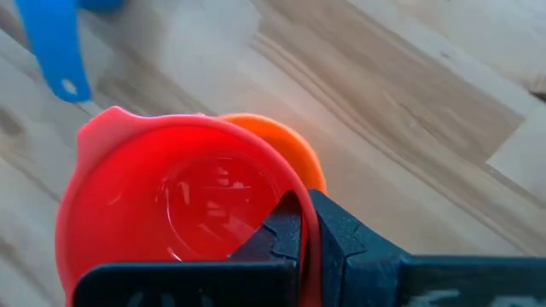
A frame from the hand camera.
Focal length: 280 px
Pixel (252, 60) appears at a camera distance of 7.5 in.
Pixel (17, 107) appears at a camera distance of 9.2 in.
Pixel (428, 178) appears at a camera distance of 7.0 in.
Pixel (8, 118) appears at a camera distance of 9.3 in.
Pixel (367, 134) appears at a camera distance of 7.2 in.
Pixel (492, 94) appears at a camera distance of 6.5 in.
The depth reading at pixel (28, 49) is 8.9 in.
